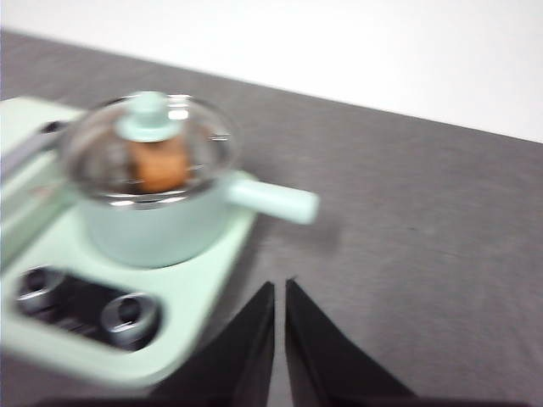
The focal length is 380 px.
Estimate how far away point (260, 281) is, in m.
0.42
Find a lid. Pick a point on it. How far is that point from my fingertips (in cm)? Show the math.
Where the fingertips would meet: at (281, 293), depth ≈ 12.3 cm
Lid: at (149, 147), depth ≈ 33.7 cm
Forward = object depth - fingertip depth = 33.7 - 12.3 = 21.4 cm
Right of the fingertips ≈ -11.4 cm
Down from the fingertips ≈ -7.7 cm
Total distance = √(forward² + right² + down²) = √(21.4² + (-11.4)² + (-7.7)²) = 25.4 cm
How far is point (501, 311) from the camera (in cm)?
42.1
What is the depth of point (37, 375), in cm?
33.6
